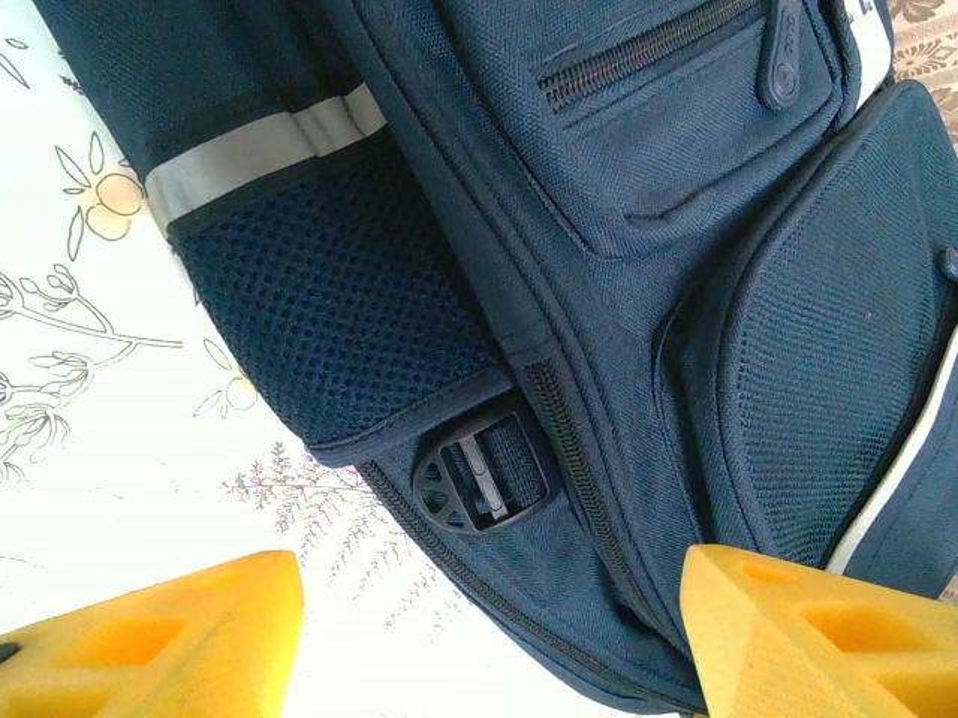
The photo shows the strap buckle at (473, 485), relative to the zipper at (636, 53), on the left.
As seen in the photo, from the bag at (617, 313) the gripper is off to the left.
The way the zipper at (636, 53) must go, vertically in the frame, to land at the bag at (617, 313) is down.
